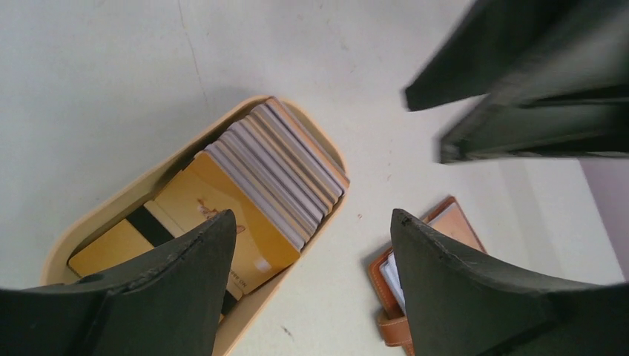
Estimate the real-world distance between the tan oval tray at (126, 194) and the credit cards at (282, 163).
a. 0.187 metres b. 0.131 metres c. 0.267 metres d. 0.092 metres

d. 0.092 metres

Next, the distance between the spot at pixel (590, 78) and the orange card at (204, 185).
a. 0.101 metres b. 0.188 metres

b. 0.188 metres

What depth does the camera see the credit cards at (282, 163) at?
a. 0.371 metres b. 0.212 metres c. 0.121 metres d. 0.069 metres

b. 0.212 metres

